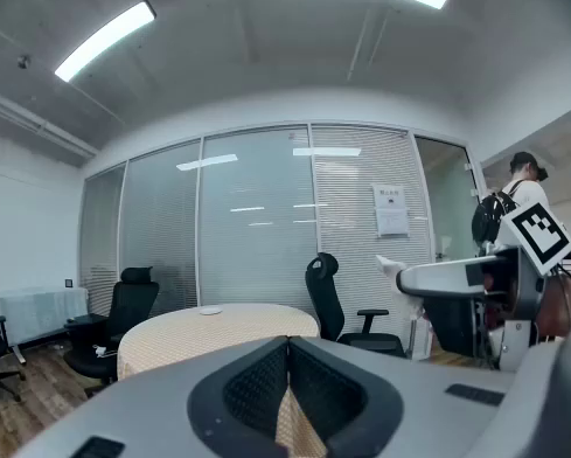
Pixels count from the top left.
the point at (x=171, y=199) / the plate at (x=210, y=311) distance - 1.22 m
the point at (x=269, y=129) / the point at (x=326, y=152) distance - 0.61 m
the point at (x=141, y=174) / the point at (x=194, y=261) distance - 1.25 m
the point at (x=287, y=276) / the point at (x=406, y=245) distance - 1.12 m
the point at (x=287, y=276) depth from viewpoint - 1.43 m
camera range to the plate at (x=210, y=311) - 1.03 m
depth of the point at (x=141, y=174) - 1.67 m
